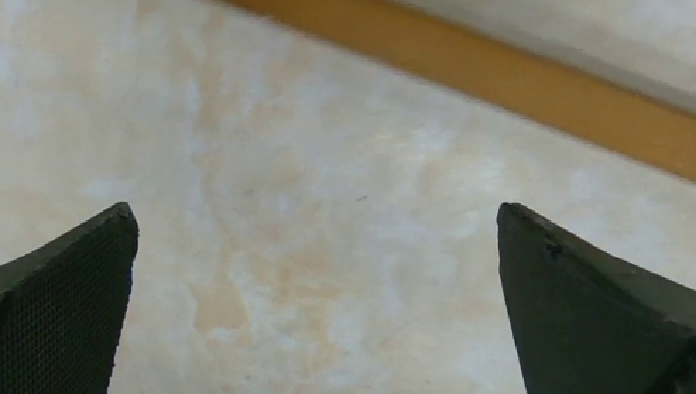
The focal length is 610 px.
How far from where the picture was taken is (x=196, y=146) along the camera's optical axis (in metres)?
0.250

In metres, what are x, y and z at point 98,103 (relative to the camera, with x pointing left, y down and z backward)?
(0.105, -0.039, -0.248)

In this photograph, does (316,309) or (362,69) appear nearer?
(362,69)

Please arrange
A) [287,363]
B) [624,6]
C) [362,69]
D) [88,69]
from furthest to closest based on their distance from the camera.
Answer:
[287,363] > [88,69] > [362,69] > [624,6]

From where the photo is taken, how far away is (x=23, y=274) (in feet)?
0.318

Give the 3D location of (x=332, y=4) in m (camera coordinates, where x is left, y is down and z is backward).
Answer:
(0.006, -0.066, -0.204)

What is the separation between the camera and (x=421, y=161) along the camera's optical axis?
23.6 centimetres

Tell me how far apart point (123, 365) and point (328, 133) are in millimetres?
186

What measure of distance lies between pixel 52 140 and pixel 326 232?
128 mm

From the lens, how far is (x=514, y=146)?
0.741 ft

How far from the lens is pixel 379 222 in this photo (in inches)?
9.98

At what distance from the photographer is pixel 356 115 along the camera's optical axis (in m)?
0.230

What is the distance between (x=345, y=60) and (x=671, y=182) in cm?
12.4

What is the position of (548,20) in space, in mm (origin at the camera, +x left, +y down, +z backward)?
(-66, -58, -199)

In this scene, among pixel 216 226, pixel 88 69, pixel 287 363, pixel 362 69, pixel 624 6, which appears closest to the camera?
pixel 624 6

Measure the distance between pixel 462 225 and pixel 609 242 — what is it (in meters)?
0.055

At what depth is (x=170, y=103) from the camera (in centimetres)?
24.2

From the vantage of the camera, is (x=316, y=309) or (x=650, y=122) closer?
(x=650, y=122)

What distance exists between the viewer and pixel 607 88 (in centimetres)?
20.5

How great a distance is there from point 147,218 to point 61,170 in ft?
0.147

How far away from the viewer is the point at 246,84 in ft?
0.760

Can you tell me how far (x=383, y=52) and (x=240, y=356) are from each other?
0.577ft
